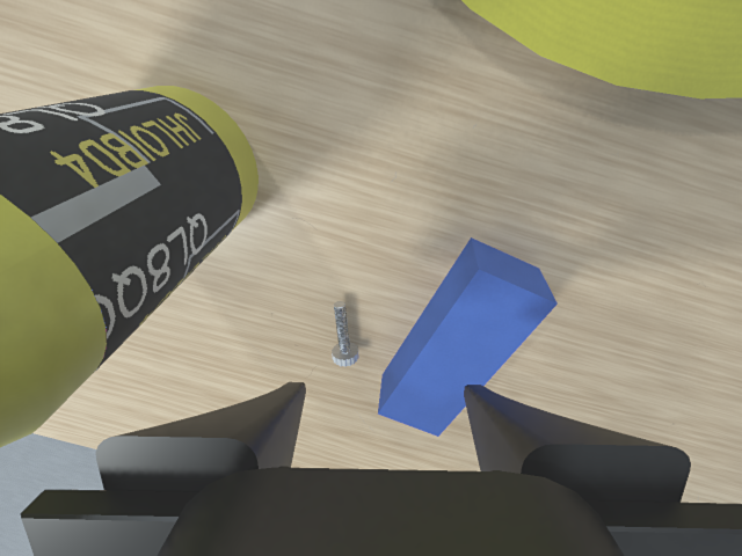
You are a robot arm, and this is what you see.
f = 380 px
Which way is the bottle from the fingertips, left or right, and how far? Left: 5.3 cm
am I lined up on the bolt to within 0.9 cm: No
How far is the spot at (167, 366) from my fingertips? 13.9 cm
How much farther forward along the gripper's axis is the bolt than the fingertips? 5.2 cm
